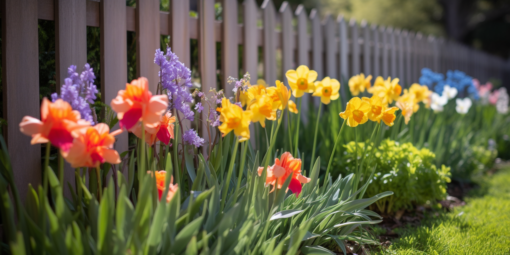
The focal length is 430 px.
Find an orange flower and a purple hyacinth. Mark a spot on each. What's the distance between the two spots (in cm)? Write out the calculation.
Orange flower: pixel (54, 124), depth ≈ 67.1 cm
Purple hyacinth: pixel (175, 81), depth ≈ 93.4 cm
Offset across the image ≈ 16.8 cm
Depth offset = 93.4 - 67.1 = 26.3 cm
Distance = √(offset across the image² + depth offset²) = √(16.8² + 26.3²) = 31.2 cm
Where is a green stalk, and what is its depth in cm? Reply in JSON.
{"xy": [228, 175], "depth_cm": 80.4}
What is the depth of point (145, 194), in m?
0.690
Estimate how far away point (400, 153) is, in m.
1.196
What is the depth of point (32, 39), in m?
0.922
